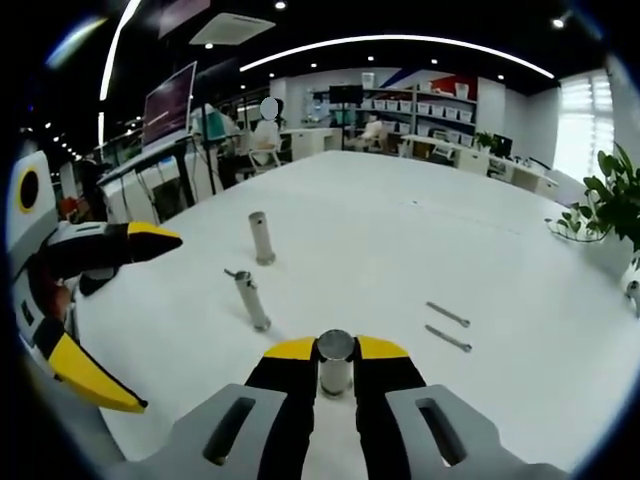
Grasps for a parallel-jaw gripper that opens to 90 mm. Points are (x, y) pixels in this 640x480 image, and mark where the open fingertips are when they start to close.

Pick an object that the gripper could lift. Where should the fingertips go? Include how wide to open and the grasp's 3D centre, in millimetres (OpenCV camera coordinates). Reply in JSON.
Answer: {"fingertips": [[238, 304], [270, 300]], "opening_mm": 28, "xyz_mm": [-63, 48, 162]}

